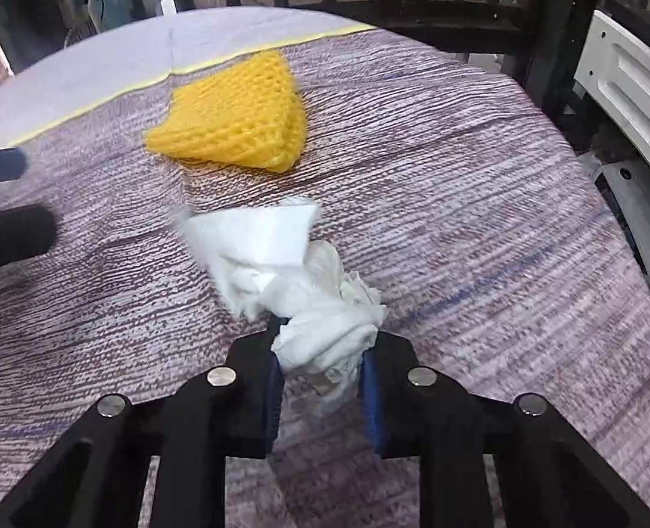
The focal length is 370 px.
Question: How much farther from the viewer is pixel x=607, y=210 than pixel x=230, y=379?
A) 14.6 centimeters
B) 4.0 centimeters
C) 28.0 centimeters
D) 7.6 centimeters
Answer: D) 7.6 centimeters

Question: I'm trying to figure out if pixel x=213, y=241 or pixel x=62, y=242 is closer to the camera. Which?
A) pixel x=213, y=241
B) pixel x=62, y=242
Answer: A) pixel x=213, y=241

Question: Which has the larger distance to the camera, pixel x=311, y=116 or pixel x=431, y=270?
A) pixel x=311, y=116
B) pixel x=431, y=270
Answer: A) pixel x=311, y=116

Question: How far does the camera sit from pixel x=488, y=42?
A) 21.9 centimeters
B) 95.5 centimeters
C) 58.4 centimeters
D) 35.8 centimeters
Answer: B) 95.5 centimeters

Question: How far is pixel x=311, y=116 to pixel x=607, y=210?
A) 18.4 centimeters
B) 8.6 centimeters
C) 12.6 centimeters
Answer: A) 18.4 centimeters

